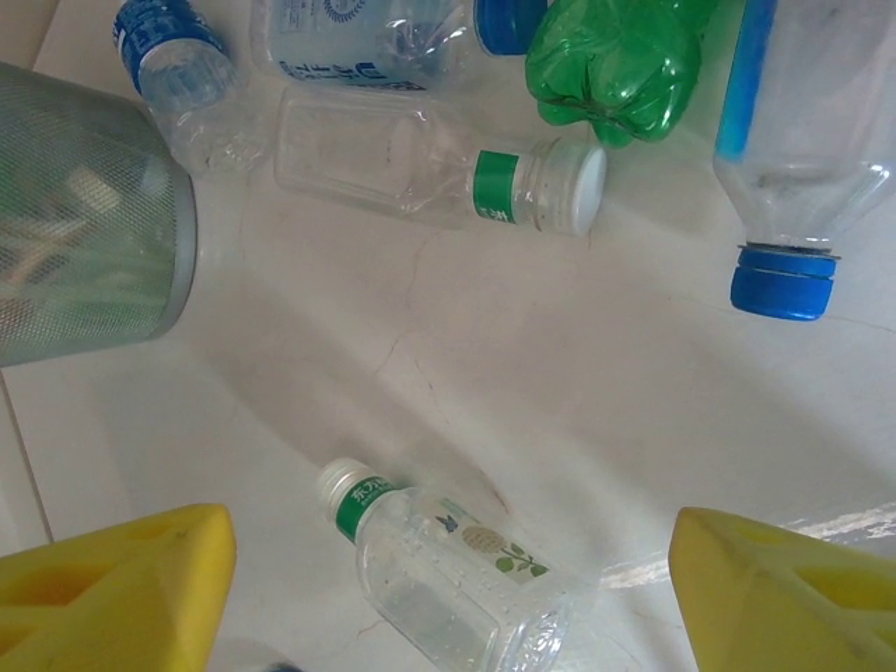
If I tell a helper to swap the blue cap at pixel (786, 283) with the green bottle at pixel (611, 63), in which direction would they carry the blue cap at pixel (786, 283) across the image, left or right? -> left
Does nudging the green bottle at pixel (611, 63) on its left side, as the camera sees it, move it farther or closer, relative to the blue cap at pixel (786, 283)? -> closer
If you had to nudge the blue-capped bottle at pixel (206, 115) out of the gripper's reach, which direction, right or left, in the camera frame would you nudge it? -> left
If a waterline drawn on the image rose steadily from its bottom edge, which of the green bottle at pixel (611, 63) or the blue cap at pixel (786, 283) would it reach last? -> the green bottle
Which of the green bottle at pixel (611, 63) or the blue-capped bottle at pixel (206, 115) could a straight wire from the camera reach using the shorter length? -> the green bottle
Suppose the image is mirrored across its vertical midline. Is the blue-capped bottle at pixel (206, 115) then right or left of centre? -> right
